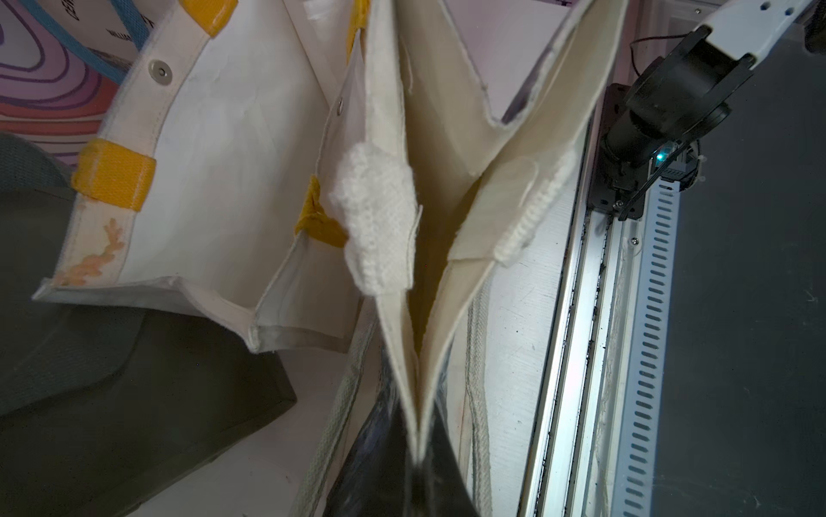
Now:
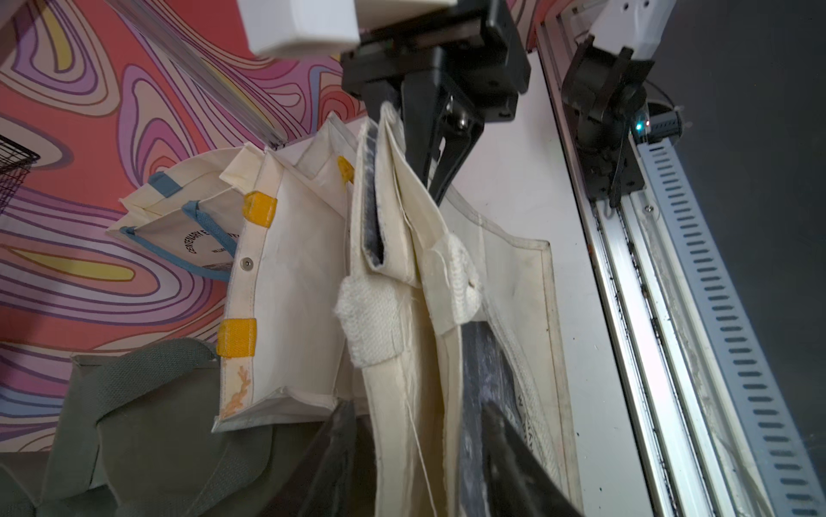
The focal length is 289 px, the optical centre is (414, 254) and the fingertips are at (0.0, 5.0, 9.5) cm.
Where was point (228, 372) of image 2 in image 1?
[86, 221]
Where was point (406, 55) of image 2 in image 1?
out of view
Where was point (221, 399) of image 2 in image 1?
[63, 257]
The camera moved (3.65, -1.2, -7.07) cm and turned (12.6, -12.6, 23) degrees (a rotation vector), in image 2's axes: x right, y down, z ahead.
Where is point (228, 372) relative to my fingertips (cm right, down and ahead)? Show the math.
In image 1: (86, 221)
Lens distortion: small
Without the rotation = (86, 221) rotated by (-12.6, 12.6, -23) degrees = (215, 384)
Parallax in x = 215 − 228 = -13 px
Pixels from centre = 215 − 414 = -199 px
Depth = (focal length × move right − pixels from centre × move ahead) ÷ parallax = (289 × 3.65 − (-199) × (-7.07)) ÷ (-13) = (1054.85 − 1406.93) ÷ (-13) = -352.08 ÷ (-13) = 27.1 cm
Right of the camera ≈ -17.5 cm
Down from the camera ≈ 10.5 cm
From the fingertips = (right, down, depth) − fingertips = (-17.5, 10.5, 27.1) − (0.0, 5.0, 9.5) = (-17.5, 5.5, 17.6) cm
Is that point where the fingertips would close? no
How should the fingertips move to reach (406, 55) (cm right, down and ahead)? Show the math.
In image 1: out of view, so can't triangulate
Estimated depth ≈ 15.1 cm
Right of the camera ≈ -0.4 cm
Down from the camera ≈ -9.7 cm
From the fingertips = (right, down, depth) − fingertips = (-0.4, -9.7, 15.1) − (0.0, 5.0, 9.5) = (-0.4, -14.7, 5.6) cm
Is that point where the fingertips would close? no
